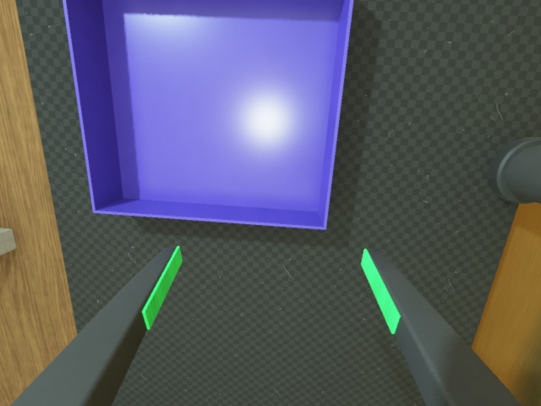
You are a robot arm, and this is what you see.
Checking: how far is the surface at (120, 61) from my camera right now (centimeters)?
Approximately 36.6 cm.
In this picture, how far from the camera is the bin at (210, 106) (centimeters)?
Approximately 37.5 cm.
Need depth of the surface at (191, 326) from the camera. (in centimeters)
Approximately 48.7 cm.
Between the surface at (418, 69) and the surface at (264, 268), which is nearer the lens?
The surface at (418, 69).
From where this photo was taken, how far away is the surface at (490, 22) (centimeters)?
Approximately 32.8 cm.
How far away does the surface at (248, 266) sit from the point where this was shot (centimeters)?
Approximately 44.5 cm.
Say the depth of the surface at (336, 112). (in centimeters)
Approximately 30.7 cm.
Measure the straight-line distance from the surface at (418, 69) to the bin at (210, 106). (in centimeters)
Approximately 28.2 cm.
